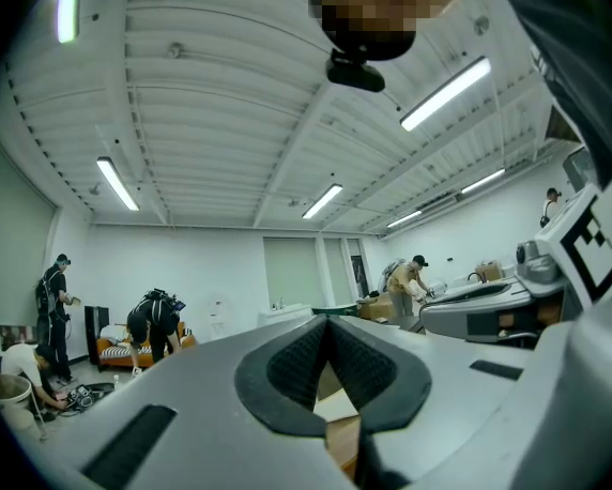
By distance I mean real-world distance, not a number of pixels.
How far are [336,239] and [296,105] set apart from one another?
414.4cm

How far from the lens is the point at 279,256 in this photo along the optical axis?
4047mm

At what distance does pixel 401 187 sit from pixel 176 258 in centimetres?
501.8

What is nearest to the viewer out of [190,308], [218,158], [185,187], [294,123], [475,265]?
[294,123]

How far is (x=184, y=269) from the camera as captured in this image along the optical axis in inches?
113.74

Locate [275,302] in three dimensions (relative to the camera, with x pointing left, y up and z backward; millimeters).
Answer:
(713, -1316, -3635)

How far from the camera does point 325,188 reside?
2.93 m

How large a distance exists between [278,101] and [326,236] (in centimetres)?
389.5

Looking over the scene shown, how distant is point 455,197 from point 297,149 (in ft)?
15.62

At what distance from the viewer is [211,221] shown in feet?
10.71

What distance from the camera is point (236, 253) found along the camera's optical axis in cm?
349.5

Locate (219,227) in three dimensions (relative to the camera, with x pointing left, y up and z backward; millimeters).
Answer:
(1873, 370, -3343)

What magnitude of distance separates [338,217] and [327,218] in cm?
40.0

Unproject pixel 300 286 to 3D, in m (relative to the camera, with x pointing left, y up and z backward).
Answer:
(0.157, -1.044, -4.055)

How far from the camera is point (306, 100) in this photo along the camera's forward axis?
4.237 feet

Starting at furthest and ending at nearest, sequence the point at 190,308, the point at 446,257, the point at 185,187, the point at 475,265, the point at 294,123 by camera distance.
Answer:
the point at 446,257 > the point at 475,265 > the point at 190,308 > the point at 185,187 > the point at 294,123

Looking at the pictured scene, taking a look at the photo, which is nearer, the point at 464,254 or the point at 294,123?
the point at 294,123

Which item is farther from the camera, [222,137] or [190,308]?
[190,308]

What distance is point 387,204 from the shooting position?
3920 millimetres

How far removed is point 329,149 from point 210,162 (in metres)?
1.62

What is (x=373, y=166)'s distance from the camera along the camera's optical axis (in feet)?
7.90

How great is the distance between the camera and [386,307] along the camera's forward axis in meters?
3.31

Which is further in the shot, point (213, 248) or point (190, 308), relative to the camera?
point (213, 248)
